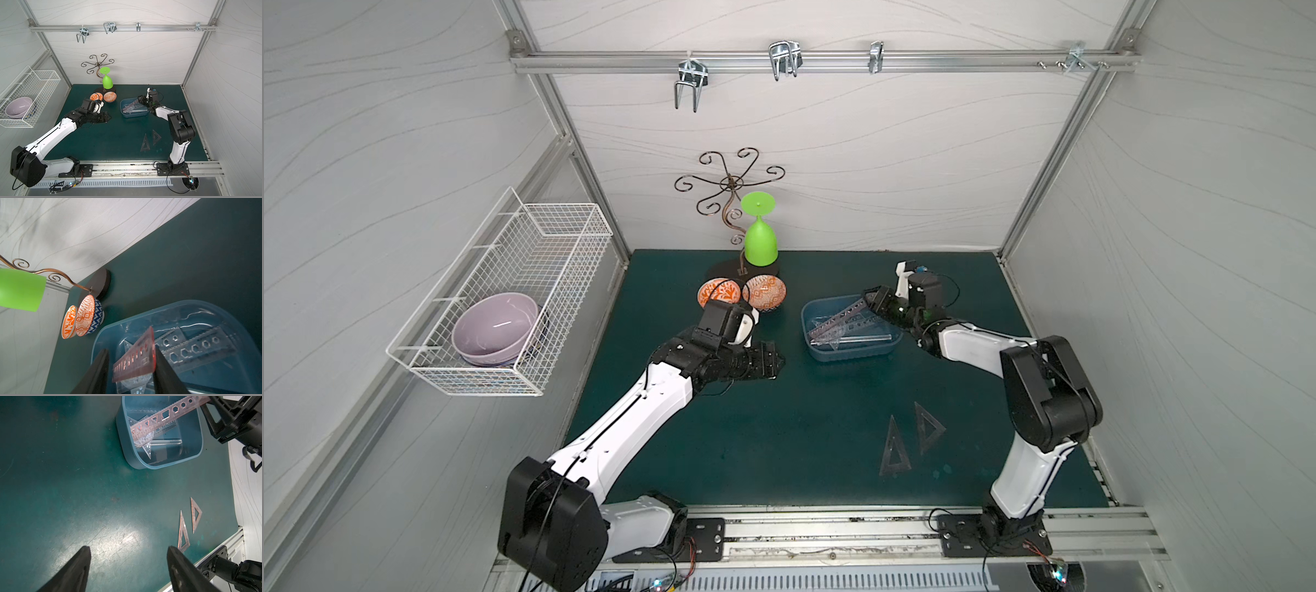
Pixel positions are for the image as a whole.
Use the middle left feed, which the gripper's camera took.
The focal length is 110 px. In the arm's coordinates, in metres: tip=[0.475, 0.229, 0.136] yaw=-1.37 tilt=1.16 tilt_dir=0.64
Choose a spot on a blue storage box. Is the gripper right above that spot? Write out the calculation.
Blue storage box: pixel (119, 323)
Spot straight below the gripper: (139, 358)
Gap right in the image ~ -0.084 m
Gap up in the image ~ 0.058 m
Image right, in the arm's axes = (cos(yaw), sin(yaw)) = (cos(-1.37), sin(-1.37)) = (0.199, -0.980)
Image up, in the arm's axes = (-sin(yaw), cos(yaw)) = (0.980, 0.199)
Move = gap right * image right + gap up * image up = -0.084 * (0.199, -0.980) + 0.058 * (0.980, 0.199) = (0.040, 0.094) m
Goal = tip + move = (0.475, 0.229) + (0.040, 0.094) = (0.515, 0.323) m
Distance to move = sqrt(0.040**2 + 0.094**2) = 0.102 m
Lined up (within 0.02 m)? 0.102 >= 0.02, so no
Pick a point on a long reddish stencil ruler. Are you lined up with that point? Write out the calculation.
Long reddish stencil ruler: pixel (134, 360)
Spot straight below the gripper: (139, 358)
Gap right in the image ~ -0.012 m
Gap up in the image ~ -0.003 m
Image right, in the arm's axes = (cos(yaw), sin(yaw)) = (cos(-1.37), sin(-1.37)) = (0.199, -0.980)
Image up, in the arm's axes = (-sin(yaw), cos(yaw)) = (0.980, 0.199)
Move = gap right * image right + gap up * image up = -0.012 * (0.199, -0.980) + (-0.003) * (0.980, 0.199) = (-0.005, 0.011) m
Goal = tip + move = (0.475, 0.229) + (-0.005, 0.011) = (0.470, 0.240) m
Distance to move = sqrt((-0.005)**2 + 0.011**2) = 0.012 m
Lined up (within 0.02 m)? 0.012 < 0.02, so yes
